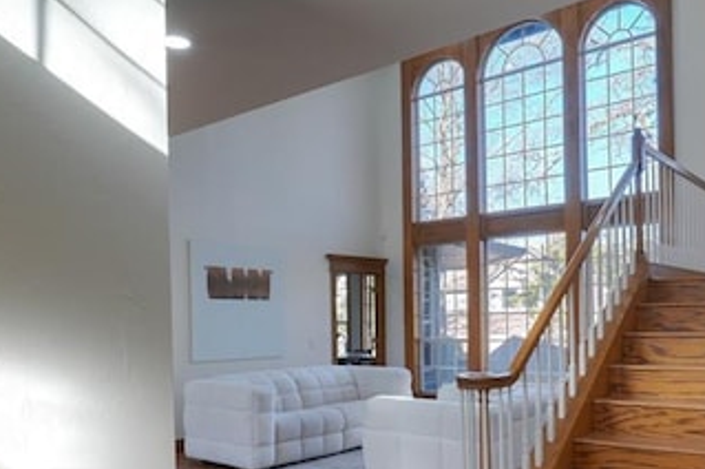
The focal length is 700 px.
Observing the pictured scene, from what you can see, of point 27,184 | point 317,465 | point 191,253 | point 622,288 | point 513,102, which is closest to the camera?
point 27,184

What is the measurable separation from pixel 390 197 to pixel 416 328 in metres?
1.99

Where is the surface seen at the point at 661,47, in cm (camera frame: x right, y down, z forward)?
(345, -204, 785)

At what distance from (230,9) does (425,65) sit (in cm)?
771

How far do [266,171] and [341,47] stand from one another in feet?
19.0

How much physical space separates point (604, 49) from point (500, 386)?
21.8 ft

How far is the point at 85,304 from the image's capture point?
81.3 inches

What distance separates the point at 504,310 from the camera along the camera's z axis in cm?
911

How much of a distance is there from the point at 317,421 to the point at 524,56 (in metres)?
5.59

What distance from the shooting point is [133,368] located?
2.14 m

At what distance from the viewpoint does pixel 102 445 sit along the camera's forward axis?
203 centimetres

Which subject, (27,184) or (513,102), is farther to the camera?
(513,102)

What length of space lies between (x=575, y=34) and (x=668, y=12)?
1.14 metres

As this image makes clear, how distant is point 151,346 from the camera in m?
2.20

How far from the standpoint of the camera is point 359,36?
317cm

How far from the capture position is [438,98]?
400 inches

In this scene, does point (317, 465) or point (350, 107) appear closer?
point (317, 465)

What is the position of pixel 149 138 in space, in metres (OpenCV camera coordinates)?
(-0.63, -0.29, 2.28)

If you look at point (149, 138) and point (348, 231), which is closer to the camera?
point (149, 138)

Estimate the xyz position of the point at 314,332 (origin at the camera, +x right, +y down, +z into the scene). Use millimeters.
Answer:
(-488, 1339, 9264)

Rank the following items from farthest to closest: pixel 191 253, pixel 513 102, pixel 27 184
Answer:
pixel 513 102, pixel 191 253, pixel 27 184

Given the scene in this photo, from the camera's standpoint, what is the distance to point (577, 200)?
8.39m

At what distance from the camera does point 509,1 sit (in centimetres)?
282
